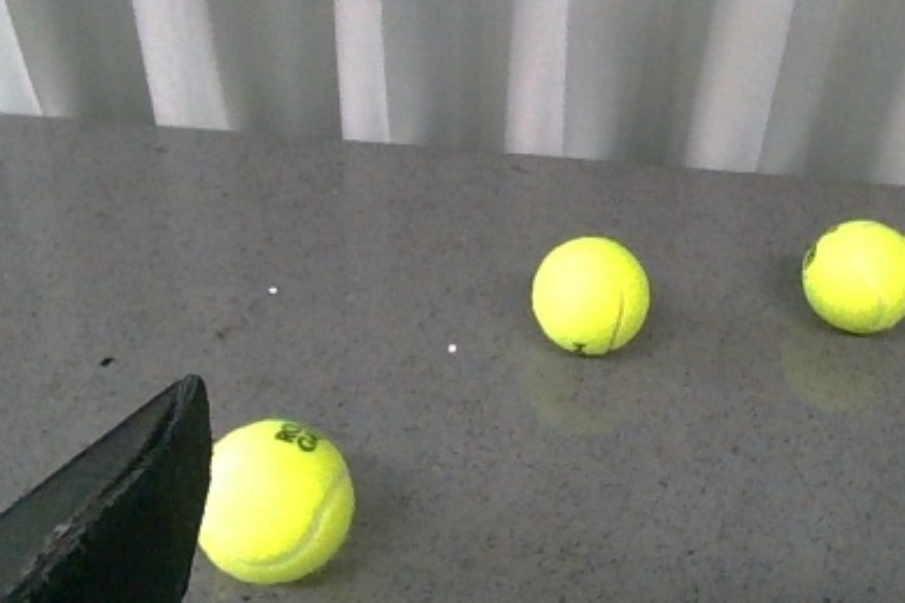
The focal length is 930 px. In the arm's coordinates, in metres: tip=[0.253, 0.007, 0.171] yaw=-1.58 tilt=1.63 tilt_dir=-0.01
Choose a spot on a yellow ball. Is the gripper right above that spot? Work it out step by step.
Yellow ball: at (278, 501)
Where the gripper would land: below the image
Gap right in the image: about -0.089 m
Gap up in the image: about 0.194 m
Image right, in the arm's axes = (cos(yaw), sin(yaw)) = (cos(-1.58), sin(-1.58)) = (-0.009, -1.000)
Image up, in the arm's axes = (-sin(yaw), cos(yaw)) = (1.000, -0.009)
Move = gap right * image right + gap up * image up = -0.089 * (-0.009, -1.000) + 0.194 * (1.000, -0.009) = (0.195, 0.087) m
New position = tip + move = (0.253, 0.007) + (0.195, 0.087) = (0.448, 0.094) m
Length of the move = sqrt(0.195^2 + 0.087^2) = 0.214 m
Lined up (within 0.02 m)? 0.214 >= 0.02, so no
